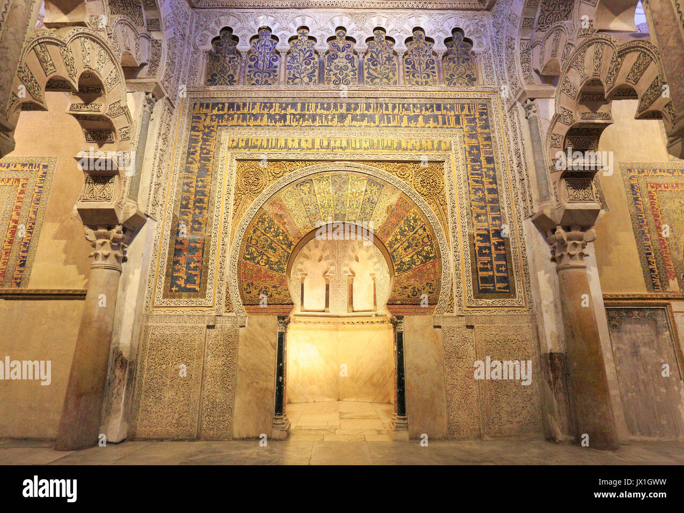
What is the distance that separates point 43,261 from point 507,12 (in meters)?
7.02

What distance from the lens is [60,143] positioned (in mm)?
4851

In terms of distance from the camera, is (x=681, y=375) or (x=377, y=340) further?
(x=377, y=340)

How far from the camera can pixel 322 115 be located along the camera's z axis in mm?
5033

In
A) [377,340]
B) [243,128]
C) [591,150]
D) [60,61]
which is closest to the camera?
[60,61]

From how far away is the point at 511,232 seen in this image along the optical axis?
4586mm

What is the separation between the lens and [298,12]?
18.0 feet

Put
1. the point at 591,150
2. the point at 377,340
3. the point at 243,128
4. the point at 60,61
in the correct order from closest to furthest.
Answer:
the point at 60,61
the point at 591,150
the point at 243,128
the point at 377,340

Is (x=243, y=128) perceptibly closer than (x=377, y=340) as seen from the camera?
Yes

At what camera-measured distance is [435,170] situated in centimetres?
483

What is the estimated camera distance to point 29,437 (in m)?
3.97

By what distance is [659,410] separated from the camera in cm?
402

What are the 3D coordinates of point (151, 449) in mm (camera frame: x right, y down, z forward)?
(-1891, 1917, 3570)

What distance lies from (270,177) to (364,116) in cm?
158

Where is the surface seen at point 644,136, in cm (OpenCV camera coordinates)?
(424, -169, 499)

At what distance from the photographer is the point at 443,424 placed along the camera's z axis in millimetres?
3984

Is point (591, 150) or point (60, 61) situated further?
point (591, 150)

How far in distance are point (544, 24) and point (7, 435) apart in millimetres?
8155

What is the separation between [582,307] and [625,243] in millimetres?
1418

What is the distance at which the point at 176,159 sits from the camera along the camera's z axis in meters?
4.82

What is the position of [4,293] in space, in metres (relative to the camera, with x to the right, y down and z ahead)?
(-4.06, 0.44, 4.33)

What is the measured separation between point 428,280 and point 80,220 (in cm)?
410
